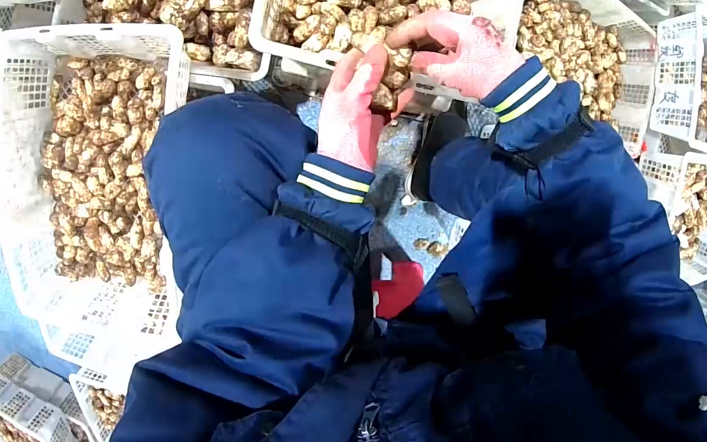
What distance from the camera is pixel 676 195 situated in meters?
0.598

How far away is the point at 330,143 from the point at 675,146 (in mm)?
1007

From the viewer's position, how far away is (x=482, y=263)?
449 millimetres

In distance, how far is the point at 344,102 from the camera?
0.327 meters

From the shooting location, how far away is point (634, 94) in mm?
725

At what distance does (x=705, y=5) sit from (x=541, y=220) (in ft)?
2.553

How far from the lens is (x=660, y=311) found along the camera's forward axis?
0.701 ft

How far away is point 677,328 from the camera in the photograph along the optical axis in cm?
19.4

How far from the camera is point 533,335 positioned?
1.353 ft

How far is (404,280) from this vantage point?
2.741 ft

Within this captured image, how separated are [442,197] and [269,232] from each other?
421 millimetres

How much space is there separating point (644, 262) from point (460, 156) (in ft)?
1.179

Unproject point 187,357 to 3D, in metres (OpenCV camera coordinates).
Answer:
(-0.137, 0.116, 0.271)

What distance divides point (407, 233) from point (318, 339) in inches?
23.28

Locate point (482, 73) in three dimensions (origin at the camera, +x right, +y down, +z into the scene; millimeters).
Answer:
(110, -124, 285)

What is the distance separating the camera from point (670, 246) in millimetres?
263

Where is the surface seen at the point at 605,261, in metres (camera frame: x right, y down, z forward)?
(0.230, 0.046, 0.288)
